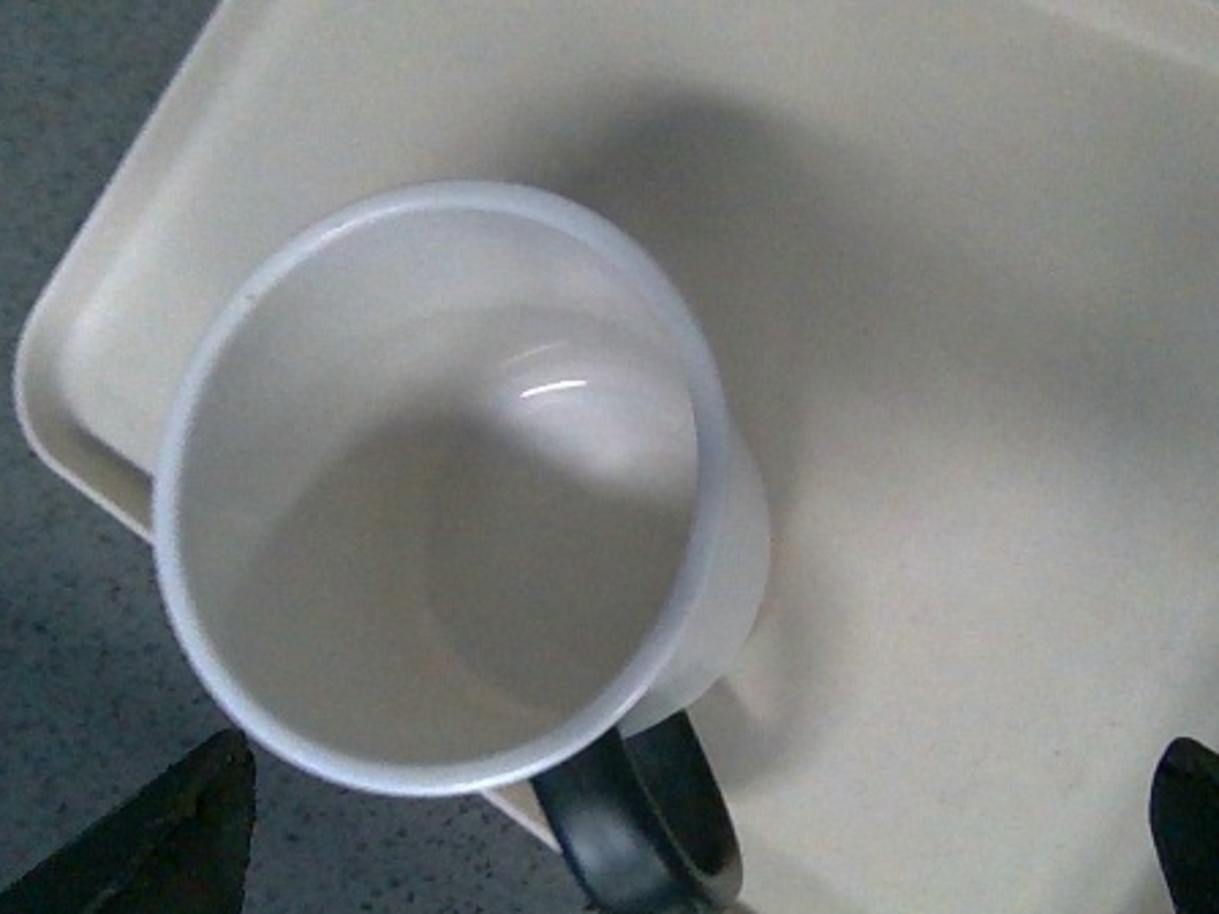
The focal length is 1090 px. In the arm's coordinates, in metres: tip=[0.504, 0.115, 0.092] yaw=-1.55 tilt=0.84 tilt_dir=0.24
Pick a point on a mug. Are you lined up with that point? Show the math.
Mug: at (466, 539)
Where the gripper would land if it went straight down: (793, 810)
Offset right in the image ≈ -0.072 m
Offset up in the image ≈ 0.060 m
Image right, in the arm's axes = (cos(yaw), sin(yaw)) = (cos(-1.55), sin(-1.55)) = (0.021, -1.000)
Image up, in the arm's axes = (-sin(yaw), cos(yaw)) = (1.000, 0.021)
Move = offset right · image right + offset up · image up = -0.072 · (0.021, -1.000) + 0.060 · (1.000, 0.021) = (0.058, 0.073) m
Goal = tip + move = (0.504, 0.115) + (0.058, 0.073) = (0.562, 0.188) m
Distance to move = √(0.058² + 0.073²) = 0.093 m
Lined up (within 0.02 m)? 0.093 ≥ 0.02, so no
